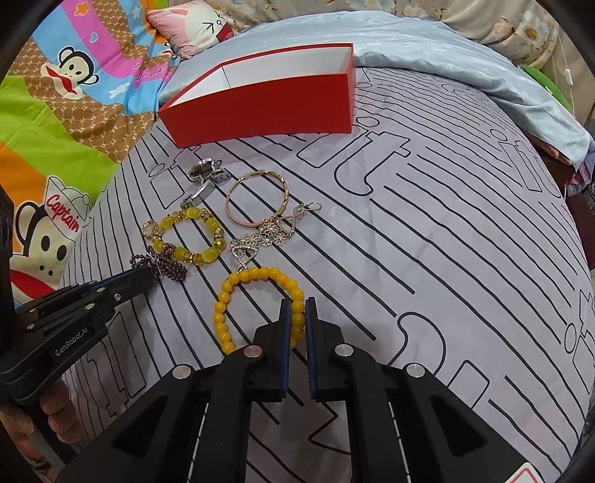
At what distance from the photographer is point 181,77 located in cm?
40.5

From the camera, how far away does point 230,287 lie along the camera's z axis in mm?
150

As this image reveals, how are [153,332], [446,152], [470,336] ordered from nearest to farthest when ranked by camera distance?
[470,336]
[153,332]
[446,152]

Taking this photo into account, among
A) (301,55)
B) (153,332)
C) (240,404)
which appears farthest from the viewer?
(301,55)

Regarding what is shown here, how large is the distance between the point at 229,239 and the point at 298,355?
100 mm

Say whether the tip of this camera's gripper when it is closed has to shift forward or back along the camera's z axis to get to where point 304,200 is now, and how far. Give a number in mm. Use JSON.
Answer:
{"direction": "forward", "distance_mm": 47}

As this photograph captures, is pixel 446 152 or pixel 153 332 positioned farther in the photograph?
pixel 446 152

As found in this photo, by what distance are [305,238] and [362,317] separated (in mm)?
66

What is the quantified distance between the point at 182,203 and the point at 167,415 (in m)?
0.19

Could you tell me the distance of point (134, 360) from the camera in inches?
5.30

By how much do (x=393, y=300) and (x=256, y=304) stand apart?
0.281 ft

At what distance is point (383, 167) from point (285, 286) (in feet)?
0.42

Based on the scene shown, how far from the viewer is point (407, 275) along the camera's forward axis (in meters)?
0.13

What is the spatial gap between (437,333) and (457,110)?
28.2cm

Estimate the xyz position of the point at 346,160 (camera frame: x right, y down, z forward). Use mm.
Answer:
(42, -79, 188)

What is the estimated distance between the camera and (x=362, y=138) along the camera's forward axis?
19.8 centimetres

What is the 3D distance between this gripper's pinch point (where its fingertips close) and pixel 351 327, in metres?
0.03

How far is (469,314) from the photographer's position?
111 millimetres

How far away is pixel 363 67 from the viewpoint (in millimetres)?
303

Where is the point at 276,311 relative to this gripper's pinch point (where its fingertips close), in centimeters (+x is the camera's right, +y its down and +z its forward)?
(-1.5, 0.2, 1.0)

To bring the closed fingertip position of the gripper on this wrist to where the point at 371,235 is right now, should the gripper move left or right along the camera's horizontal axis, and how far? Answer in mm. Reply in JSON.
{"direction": "right", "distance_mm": 48}

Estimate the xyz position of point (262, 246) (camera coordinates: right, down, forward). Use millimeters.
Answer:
(-26, -2, 164)

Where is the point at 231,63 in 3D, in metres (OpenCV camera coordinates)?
(-0.116, -0.320, 0.286)

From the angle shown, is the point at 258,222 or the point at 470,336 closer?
the point at 470,336

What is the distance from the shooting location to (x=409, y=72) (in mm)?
281

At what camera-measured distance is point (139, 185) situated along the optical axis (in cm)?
24.3

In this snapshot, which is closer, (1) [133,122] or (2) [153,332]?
(2) [153,332]
